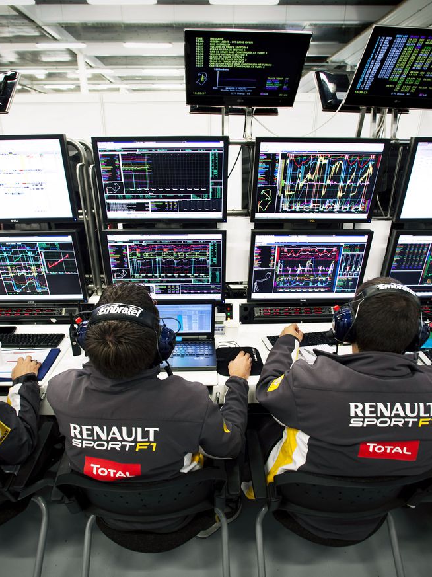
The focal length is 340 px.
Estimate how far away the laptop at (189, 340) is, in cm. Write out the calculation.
Opposite edges: (186, 301), (186, 370)
Real span: about 33.9 cm
Span in pixels = 370 - 301 = 69 px
Distance from the camera = focal length * real span / span in pixels = 340 * 33.9 / 69 = 167.0 cm
